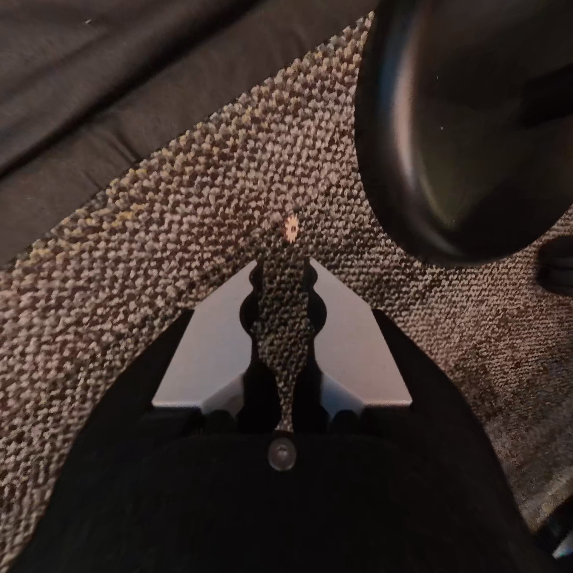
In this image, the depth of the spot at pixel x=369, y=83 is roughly 157 millimeters.
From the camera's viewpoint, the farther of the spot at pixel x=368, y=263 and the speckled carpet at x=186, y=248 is the spot at pixel x=368, y=263.
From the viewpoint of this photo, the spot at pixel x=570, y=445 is 439 millimeters away.
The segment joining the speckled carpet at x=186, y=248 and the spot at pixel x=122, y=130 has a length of 73 millimeters.
